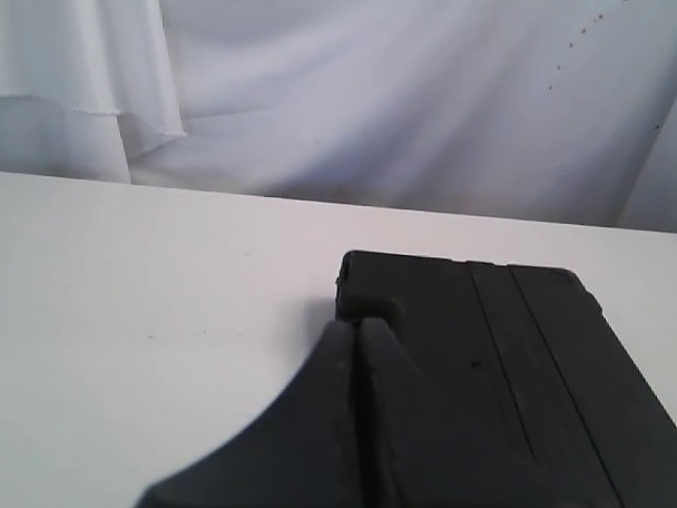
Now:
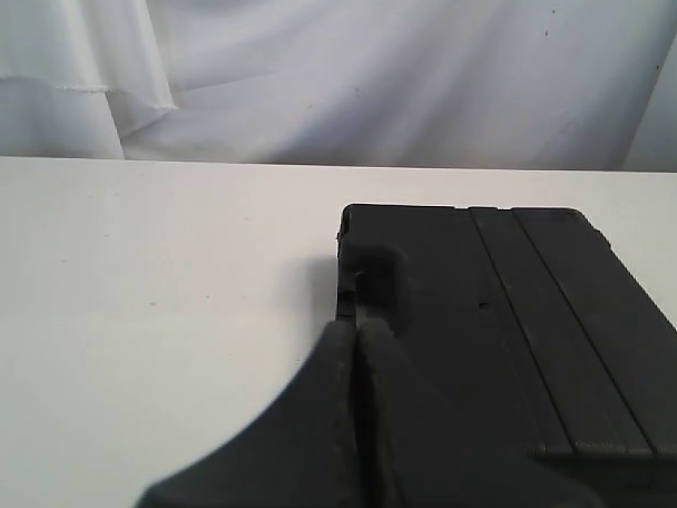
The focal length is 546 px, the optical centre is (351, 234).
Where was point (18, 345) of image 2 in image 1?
[13, 375]
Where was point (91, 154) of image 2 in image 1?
[98, 175]
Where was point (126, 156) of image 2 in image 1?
[132, 179]
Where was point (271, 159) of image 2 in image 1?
[273, 192]
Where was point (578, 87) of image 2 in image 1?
[579, 141]
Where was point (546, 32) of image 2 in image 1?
[550, 87]
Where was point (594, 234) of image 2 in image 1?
[586, 298]
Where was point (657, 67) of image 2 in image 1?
[656, 127]
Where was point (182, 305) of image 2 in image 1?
[177, 342]
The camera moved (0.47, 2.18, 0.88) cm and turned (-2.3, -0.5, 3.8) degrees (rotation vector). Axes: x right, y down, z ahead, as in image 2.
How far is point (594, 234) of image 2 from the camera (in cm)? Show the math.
Match in image 1: (586, 298)
Lens distortion: small
Corrected for the turn = (586, 298) rotated by (2.3, 0.5, -3.8) degrees = (594, 260)
Disparity in y = 260 − 234 = 26 px
Pixels from centre = 260 − 234 = 26 px
Depth = (focal length × move down − pixels from centre × move ahead) ÷ disparity = (546 × 2.18 − 26 × 0.88) ÷ 26 = (1190.28 − 22.88) ÷ 26 = 1167.4 ÷ 26 = 44.9 cm
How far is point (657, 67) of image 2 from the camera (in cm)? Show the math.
Match in image 1: (656, 127)
Lens distortion: small
Corrected for the turn = (656, 127) rotated by (2.3, 0.5, -3.8) degrees = (657, 83)
Disparity in y = 83 − 67 = 16 px
Pixels from centre = 83 − 234 = -151 px
Depth = (focal length × move down − pixels from centre × move ahead) ÷ disparity = (546 × 2.18 − (-151) × 0.88) ÷ 16 = (1190.28 − (-132.88)) ÷ 16 = 1323.16 ÷ 16 = 82.7 cm
